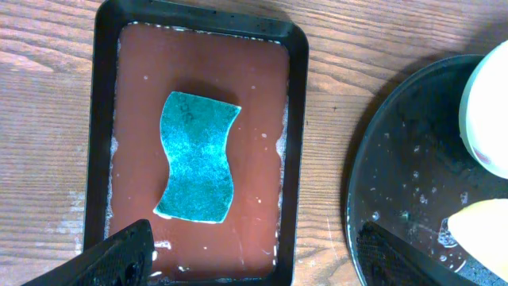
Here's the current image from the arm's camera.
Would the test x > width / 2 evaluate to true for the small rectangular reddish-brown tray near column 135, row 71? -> No
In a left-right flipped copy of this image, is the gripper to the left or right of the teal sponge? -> Left
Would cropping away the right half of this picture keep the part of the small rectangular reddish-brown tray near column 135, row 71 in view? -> Yes
